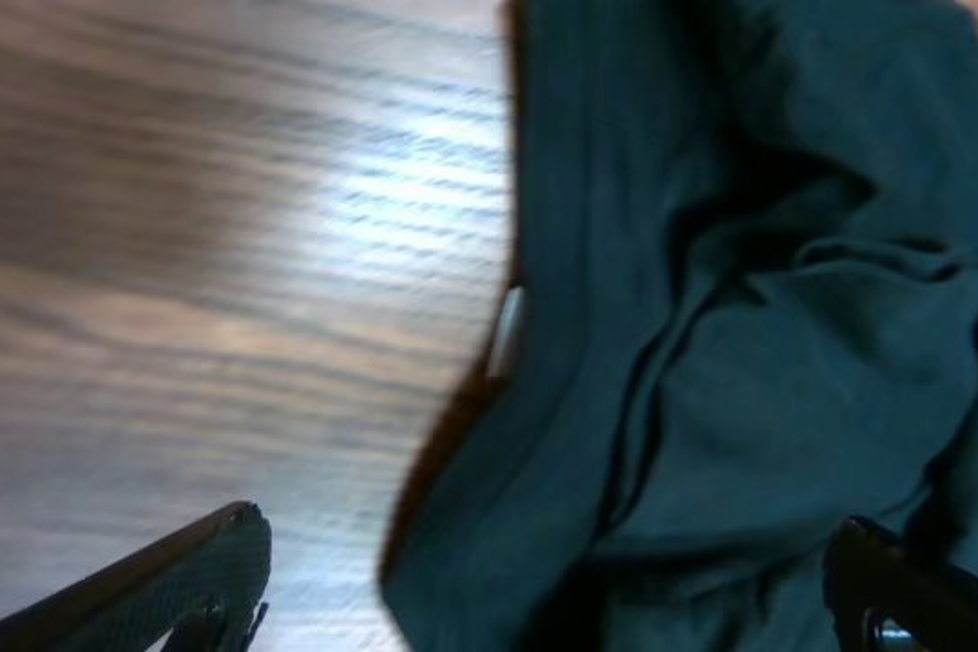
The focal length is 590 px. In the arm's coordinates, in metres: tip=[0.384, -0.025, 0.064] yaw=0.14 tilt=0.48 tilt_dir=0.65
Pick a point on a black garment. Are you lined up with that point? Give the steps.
Black garment: at (752, 252)
Going straight down, the gripper lands at: (435, 393)
Gap right in the image ~ 0.095 m
Gap up in the image ~ 0.036 m
Image right, in the arm's axes = (cos(yaw), sin(yaw)) = (cos(0.14), sin(0.14)) = (0.990, 0.140)
Image up, in the arm's axes = (-sin(yaw), cos(yaw)) = (-0.140, 0.990)
Move = gap right * image right + gap up * image up = 0.095 * (0.990, 0.140) + 0.036 * (-0.140, 0.990) = (0.089, 0.049) m
Goal = tip + move = (0.384, -0.025) + (0.089, 0.049) = (0.473, 0.024) m
Distance to move = sqrt(0.089**2 + 0.049**2) = 0.102 m
Lined up (within 0.02 m)? 0.102 >= 0.02, so no
